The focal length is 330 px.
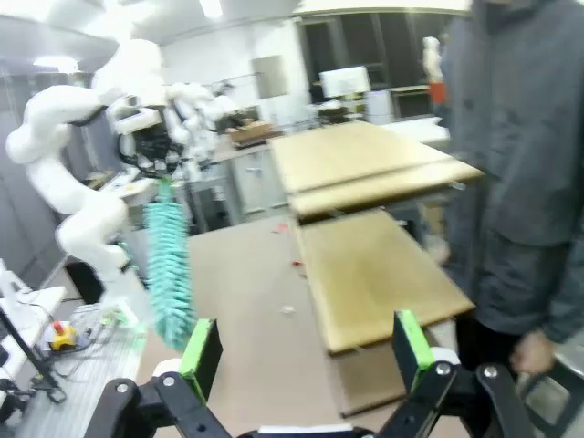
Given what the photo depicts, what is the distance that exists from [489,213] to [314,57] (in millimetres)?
6245

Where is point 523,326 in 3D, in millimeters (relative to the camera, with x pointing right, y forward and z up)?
(442, 501, -188)

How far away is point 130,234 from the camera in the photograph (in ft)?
7.66

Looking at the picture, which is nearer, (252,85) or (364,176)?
(364,176)

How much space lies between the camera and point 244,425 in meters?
0.46

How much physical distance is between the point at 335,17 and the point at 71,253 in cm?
644.1

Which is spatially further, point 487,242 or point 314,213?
point 487,242

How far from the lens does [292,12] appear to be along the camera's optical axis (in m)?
5.09

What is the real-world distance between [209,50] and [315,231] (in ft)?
19.00

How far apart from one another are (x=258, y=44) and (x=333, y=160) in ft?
19.44

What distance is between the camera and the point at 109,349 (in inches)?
33.96

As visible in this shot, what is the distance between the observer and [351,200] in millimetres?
301

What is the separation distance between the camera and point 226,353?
2.022 feet

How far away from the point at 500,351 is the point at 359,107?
5.31 meters

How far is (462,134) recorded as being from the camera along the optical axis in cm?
55.2

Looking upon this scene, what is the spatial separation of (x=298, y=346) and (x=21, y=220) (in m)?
4.18

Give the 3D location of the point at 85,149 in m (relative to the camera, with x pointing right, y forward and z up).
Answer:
(-3.533, 4.710, 1.342)

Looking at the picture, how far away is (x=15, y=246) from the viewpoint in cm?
290.4

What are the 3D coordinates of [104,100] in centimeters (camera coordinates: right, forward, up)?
(-40.8, 59.3, 27.5)

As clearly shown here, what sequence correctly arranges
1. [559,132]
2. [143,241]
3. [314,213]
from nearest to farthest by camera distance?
[314,213] < [559,132] < [143,241]

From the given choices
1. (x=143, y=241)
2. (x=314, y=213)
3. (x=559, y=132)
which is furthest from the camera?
(x=143, y=241)

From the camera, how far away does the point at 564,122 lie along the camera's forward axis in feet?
1.08

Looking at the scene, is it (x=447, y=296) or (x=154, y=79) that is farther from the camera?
(x=154, y=79)
